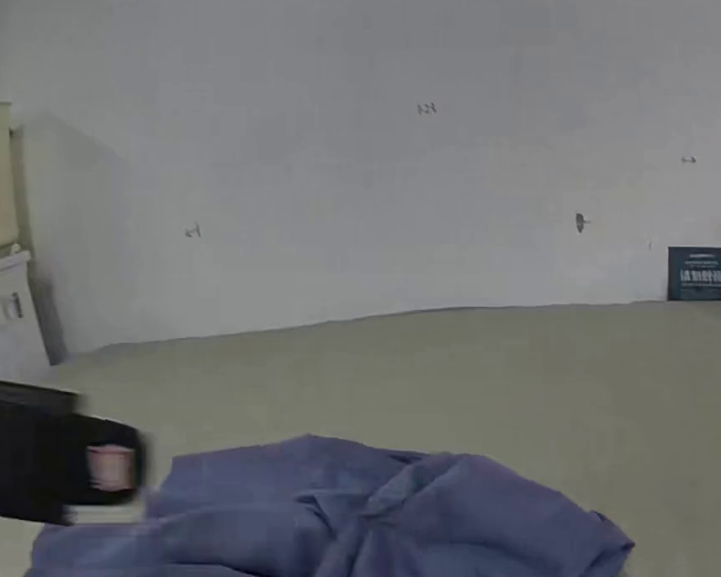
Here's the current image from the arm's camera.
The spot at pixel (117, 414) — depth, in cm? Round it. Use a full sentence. The spot at pixel (117, 414) lies at roughly 75 centimetres from the camera.
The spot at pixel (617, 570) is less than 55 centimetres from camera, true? Yes.
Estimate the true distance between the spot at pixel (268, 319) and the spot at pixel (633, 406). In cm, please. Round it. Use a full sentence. A straight line from the spot at pixel (268, 319) to the spot at pixel (633, 406) would be 98 centimetres long.
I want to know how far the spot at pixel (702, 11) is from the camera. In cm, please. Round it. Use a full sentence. The z-distance from the camera to the spot at pixel (702, 11) is 85 centimetres.
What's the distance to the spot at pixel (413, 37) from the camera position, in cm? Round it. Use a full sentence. Relative to the camera, the spot at pixel (413, 37) sits at a depth of 105 centimetres.
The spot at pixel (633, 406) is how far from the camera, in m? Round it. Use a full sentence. The range from the camera to the spot at pixel (633, 406) is 0.45 metres.
